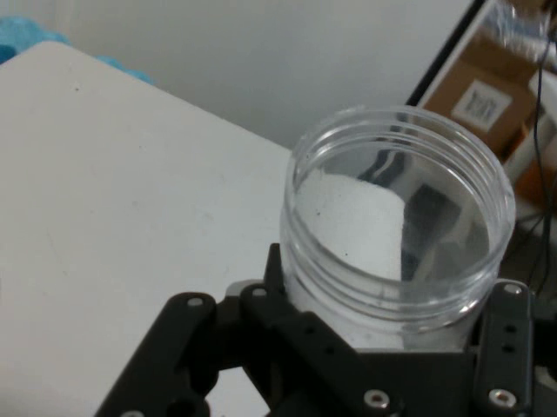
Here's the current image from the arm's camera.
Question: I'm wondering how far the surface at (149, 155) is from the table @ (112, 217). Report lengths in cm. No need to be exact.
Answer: 12 cm

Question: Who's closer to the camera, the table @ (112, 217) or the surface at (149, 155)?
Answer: the table @ (112, 217)

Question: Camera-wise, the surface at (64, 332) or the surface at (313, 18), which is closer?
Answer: the surface at (64, 332)

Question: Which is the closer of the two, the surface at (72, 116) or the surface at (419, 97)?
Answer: the surface at (72, 116)

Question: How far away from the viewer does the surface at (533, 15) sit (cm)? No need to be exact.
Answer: 119 cm

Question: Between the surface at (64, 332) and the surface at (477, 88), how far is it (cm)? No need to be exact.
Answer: 100 cm

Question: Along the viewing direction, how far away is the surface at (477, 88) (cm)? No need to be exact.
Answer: 115 cm

